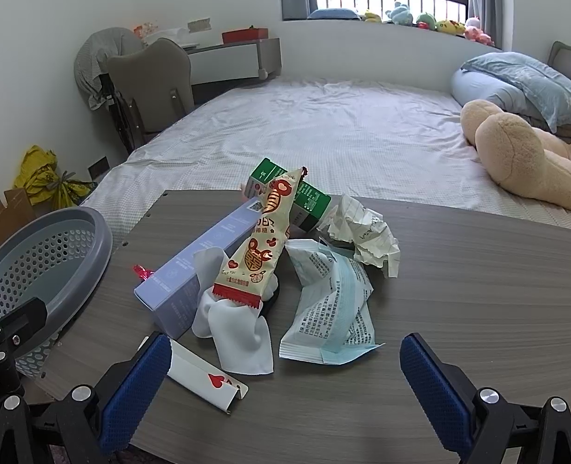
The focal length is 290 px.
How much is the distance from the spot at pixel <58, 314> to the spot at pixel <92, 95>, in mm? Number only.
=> 1549
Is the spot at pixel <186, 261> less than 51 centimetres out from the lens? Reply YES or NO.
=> YES
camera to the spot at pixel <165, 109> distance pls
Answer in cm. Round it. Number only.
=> 122
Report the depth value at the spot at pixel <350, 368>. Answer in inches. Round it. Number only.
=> 7
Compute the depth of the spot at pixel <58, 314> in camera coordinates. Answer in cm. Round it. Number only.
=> 20
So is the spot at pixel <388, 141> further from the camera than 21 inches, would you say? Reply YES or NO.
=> YES
